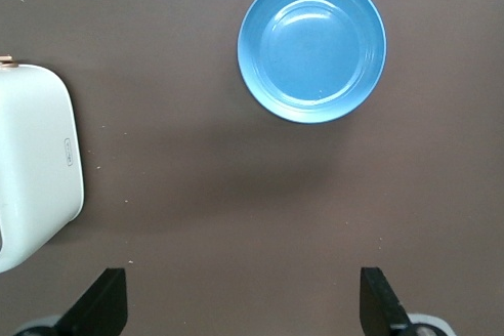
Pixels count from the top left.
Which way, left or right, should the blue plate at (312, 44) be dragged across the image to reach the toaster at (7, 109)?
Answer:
left
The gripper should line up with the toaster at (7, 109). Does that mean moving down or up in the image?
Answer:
up
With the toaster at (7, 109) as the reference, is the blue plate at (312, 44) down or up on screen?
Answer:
up
